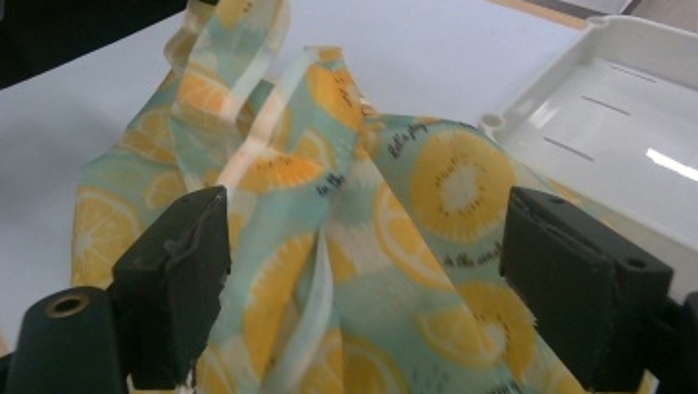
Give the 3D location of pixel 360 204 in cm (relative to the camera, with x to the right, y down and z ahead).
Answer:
(0.4, 0.3, 14.5)

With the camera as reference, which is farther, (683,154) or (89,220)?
(683,154)

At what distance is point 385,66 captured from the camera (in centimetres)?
37.8

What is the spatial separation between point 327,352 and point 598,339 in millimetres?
78

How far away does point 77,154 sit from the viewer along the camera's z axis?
0.318 m

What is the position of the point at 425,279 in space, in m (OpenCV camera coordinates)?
(0.024, 0.026, 0.134)

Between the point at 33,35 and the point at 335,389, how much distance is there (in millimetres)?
1231

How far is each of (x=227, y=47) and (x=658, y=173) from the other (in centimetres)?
28.3

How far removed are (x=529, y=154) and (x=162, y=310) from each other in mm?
285

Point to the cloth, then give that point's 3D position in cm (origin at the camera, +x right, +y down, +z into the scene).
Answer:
[443,181], at (4.0, -0.7, 17.9)

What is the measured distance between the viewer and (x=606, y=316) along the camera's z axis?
0.226 feet

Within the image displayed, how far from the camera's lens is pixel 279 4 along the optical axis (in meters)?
0.176

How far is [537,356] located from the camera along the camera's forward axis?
0.168m

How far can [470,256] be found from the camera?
0.582 feet

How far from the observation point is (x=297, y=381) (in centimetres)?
12.3

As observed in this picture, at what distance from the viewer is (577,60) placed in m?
0.350

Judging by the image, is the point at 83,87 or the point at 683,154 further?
the point at 83,87

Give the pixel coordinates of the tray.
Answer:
[635,104]

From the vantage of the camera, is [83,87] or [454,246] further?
[83,87]
